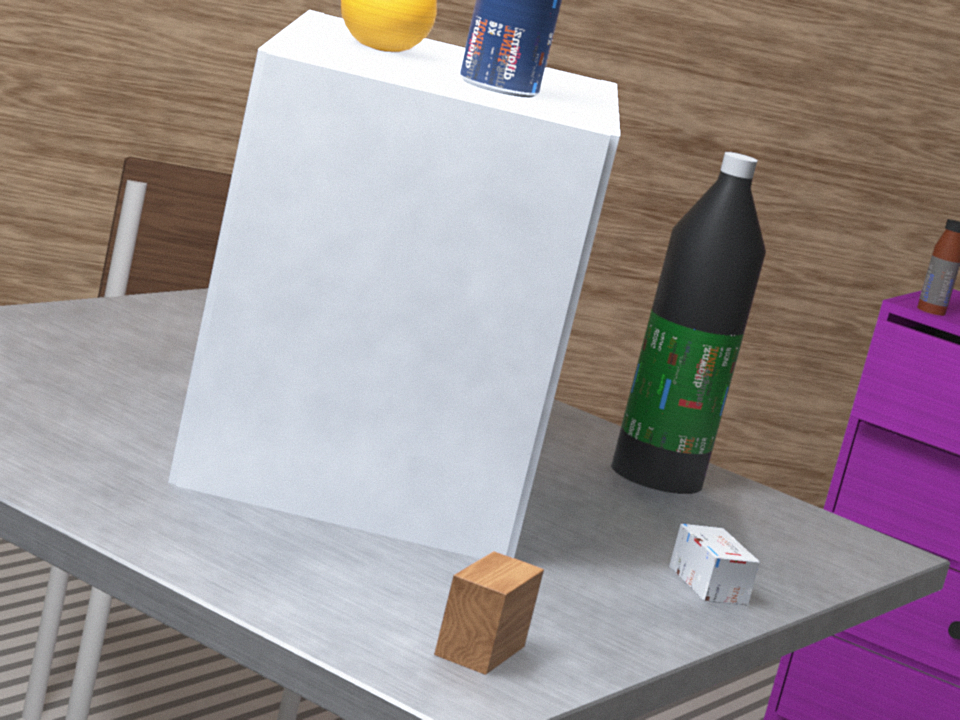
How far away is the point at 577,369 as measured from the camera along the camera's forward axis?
4518 mm

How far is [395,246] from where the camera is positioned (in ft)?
5.740

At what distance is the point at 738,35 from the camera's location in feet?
14.401

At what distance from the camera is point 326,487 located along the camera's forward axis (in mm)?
1799

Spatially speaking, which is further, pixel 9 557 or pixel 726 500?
pixel 9 557

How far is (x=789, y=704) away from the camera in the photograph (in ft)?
11.603

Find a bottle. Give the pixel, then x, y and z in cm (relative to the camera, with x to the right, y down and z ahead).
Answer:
[693, 336], at (19.3, -2.1, 206.2)

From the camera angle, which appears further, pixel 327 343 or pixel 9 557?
pixel 9 557

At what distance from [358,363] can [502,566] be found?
24.0 cm

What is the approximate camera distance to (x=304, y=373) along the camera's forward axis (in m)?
1.777

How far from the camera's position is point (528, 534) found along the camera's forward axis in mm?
1892

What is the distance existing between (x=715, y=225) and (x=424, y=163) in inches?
15.95

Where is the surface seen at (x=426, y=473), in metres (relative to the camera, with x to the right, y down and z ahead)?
(-0.042, 0.089, 1.792)

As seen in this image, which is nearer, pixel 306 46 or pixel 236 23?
pixel 306 46

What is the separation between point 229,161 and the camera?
4.215m

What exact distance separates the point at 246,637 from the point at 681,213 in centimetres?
299.6

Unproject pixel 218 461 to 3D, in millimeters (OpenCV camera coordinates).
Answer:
(-206, 80, 1798)

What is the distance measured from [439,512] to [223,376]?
200 millimetres
